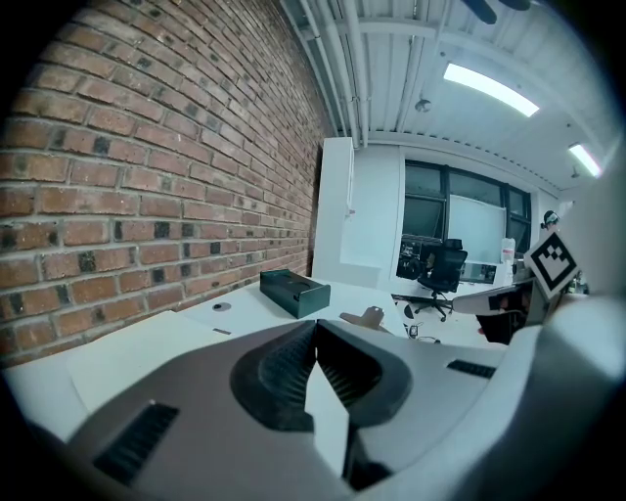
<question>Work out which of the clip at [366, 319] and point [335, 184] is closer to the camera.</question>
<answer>the clip at [366, 319]</answer>
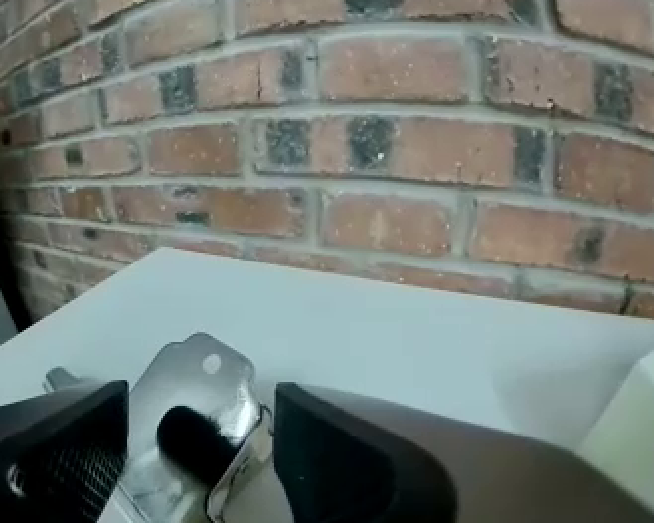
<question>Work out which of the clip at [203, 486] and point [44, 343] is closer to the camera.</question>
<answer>the clip at [203, 486]</answer>
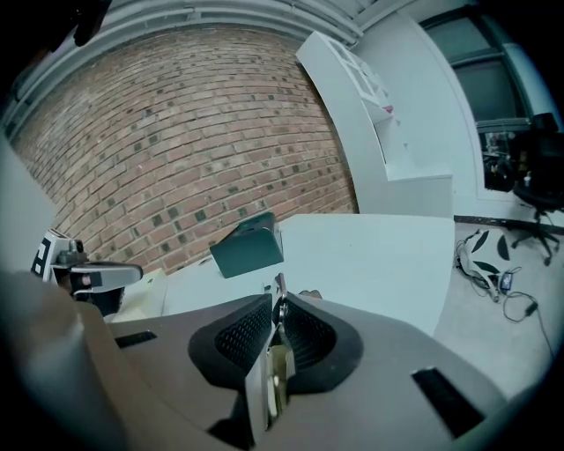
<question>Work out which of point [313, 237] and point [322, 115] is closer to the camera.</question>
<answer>point [313, 237]</answer>
